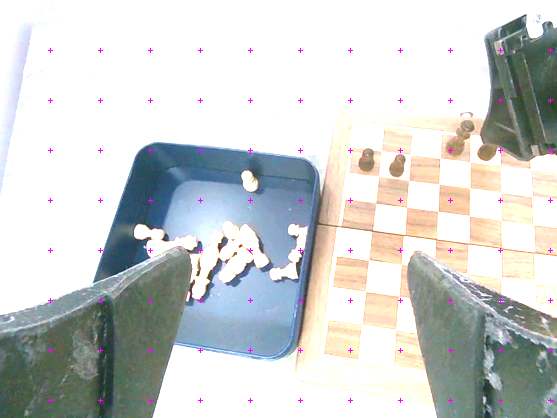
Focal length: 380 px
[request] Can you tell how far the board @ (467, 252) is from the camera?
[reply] about 0.340 m
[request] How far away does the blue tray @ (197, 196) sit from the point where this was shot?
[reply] about 0.422 m
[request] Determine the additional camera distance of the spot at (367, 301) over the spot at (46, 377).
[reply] about 0.265 m
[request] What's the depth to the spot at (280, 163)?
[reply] about 0.380 m
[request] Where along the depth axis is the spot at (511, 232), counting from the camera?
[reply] about 0.340 m
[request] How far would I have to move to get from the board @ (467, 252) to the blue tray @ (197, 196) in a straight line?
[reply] about 0.284 m
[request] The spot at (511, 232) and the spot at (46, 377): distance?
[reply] about 0.378 m
